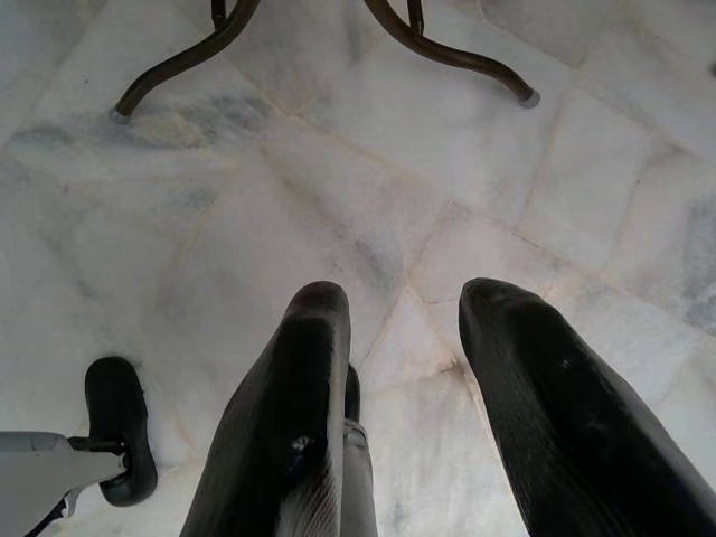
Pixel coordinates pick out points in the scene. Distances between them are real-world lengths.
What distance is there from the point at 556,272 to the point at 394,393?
12.02 inches

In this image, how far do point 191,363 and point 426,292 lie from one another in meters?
0.355

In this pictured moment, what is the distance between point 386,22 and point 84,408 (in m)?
0.649

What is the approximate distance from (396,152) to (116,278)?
0.457 metres

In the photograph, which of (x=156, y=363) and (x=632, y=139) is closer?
(x=156, y=363)

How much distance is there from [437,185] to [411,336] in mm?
234

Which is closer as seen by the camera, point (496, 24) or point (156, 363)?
point (156, 363)

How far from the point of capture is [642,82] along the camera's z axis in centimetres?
75.1

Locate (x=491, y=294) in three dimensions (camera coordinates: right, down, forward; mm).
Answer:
(26, 7, 90)

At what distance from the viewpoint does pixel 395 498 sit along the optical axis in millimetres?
627

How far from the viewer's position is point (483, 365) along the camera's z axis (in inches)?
3.50

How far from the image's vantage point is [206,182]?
683 millimetres

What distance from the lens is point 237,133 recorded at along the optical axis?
0.696 m

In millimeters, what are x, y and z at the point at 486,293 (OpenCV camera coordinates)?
(26, 6, 92)

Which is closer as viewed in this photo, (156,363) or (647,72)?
(156,363)

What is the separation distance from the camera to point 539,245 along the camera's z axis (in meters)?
0.691

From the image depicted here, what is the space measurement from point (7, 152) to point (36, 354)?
0.309 meters

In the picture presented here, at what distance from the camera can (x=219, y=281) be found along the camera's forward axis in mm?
662

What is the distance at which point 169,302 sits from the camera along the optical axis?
65.4cm

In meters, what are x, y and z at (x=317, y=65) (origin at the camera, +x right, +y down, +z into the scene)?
(-0.069, -0.313, 0.718)

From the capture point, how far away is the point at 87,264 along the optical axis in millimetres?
658
